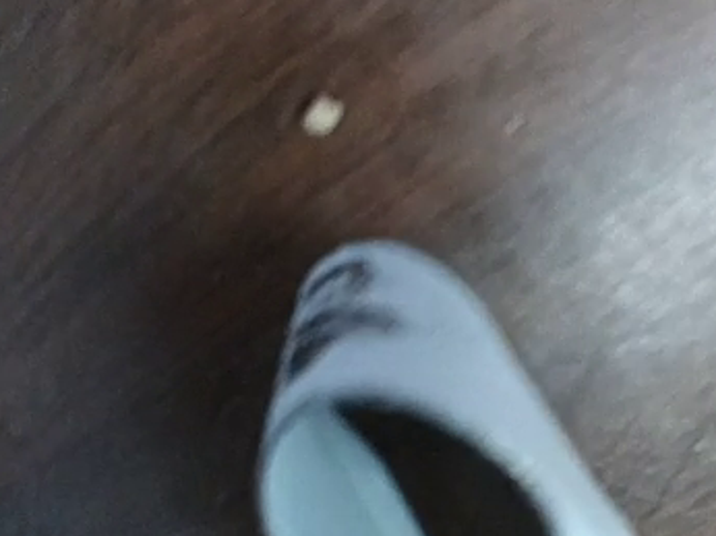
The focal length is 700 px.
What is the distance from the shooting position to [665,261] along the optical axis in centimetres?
6.3

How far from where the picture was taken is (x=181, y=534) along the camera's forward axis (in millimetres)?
77

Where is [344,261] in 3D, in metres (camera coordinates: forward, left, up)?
(0.063, 0.001, 0.001)

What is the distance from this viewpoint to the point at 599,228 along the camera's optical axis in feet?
0.203

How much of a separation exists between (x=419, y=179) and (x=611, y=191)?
0.018 meters

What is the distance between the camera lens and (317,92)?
5.7 centimetres

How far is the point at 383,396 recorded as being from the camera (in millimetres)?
65

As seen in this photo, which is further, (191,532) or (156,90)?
(191,532)

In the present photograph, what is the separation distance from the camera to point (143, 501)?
0.075m

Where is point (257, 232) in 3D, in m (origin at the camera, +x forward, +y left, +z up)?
(0.062, 0.009, 0.003)

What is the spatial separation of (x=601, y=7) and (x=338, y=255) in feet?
0.104

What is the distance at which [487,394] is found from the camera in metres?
0.068

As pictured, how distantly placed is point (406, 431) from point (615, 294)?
0.025 metres

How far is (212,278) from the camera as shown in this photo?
0.209ft

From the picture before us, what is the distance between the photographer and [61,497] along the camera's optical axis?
0.075m

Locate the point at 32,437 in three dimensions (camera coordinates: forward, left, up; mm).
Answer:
(71, 37, -18)

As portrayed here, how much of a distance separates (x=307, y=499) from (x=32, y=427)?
3.2 centimetres

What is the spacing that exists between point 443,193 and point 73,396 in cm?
4.3
